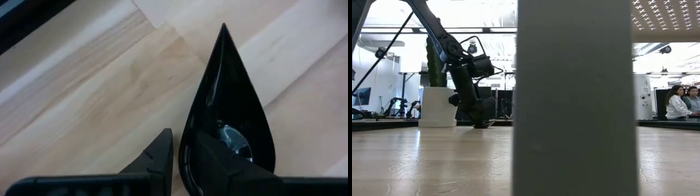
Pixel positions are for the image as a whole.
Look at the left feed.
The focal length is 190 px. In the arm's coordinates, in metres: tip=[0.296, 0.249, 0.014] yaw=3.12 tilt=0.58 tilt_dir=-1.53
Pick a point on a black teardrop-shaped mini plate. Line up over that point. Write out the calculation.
Black teardrop-shaped mini plate: at (230, 98)
Going straight down, the gripper lands at: (185, 137)
Gap right in the picture ≈ 0.022 m
Gap up in the picture ≈ 0.018 m
Picture right, in the arm's axes = (cos(yaw), sin(yaw)) = (cos(3.12), sin(3.12)) = (-1.000, 0.022)
Picture up, in the arm's axes = (-sin(yaw), cos(yaw)) = (-0.022, -1.000)
Move = gap right * picture right + gap up * picture up = 0.022 * (-1.000, 0.022) + 0.018 * (-0.022, -1.000) = (-0.022, -0.018) m
Target = tip + move = (0.296, 0.249) + (-0.022, -0.018) = (0.274, 0.231) m
Distance to move = sqrt((-0.022)^2 + (-0.018)^2) = 0.028 m
Lined up already (within 0.02 m)? 0.028 >= 0.02, so no
